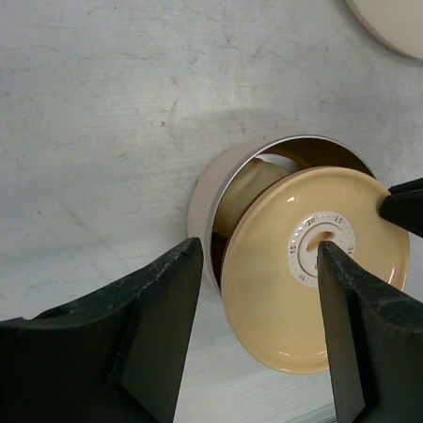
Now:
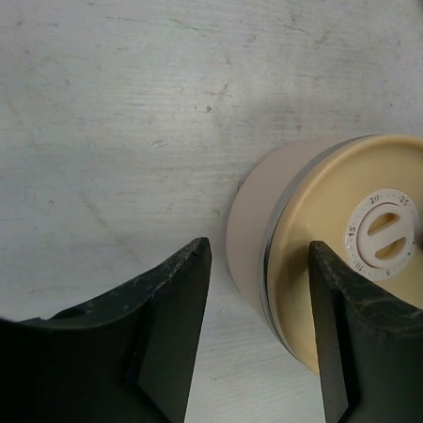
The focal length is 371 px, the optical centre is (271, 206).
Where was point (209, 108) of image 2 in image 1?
[163, 123]
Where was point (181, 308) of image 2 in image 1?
on the gripper
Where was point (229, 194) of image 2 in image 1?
[189, 192]
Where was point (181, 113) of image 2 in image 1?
[140, 129]
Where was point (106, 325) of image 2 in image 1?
on the gripper
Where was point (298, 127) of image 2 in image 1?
[243, 130]
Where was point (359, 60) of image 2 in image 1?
[292, 67]
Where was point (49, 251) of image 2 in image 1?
[41, 253]
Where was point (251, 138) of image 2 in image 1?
[202, 144]
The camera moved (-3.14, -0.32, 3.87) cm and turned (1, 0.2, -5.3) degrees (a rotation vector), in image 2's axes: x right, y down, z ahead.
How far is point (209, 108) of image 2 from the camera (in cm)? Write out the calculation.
Match in image 1: (163, 123)
Lens distortion: small
Without the rotation = (163, 123) rotated by (-1, -0.2, 5.3) degrees = (170, 120)
Disparity in x = 170 − 209 = -39 px
Pixels from centre = 170 − 271 = -101 px
Depth = (focal length × move right − pixels from centre × move ahead) / disparity = (371 × (-3.14) − (-101) × 3.87) / (-39) = (-1164.94 − (-390.87)) / (-39) = -774.07 / (-39) = 19.8 cm
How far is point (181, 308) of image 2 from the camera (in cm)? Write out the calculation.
Match in image 1: it moves with the camera, so can't triangulate
Estimated depth ≈ 11.1 cm
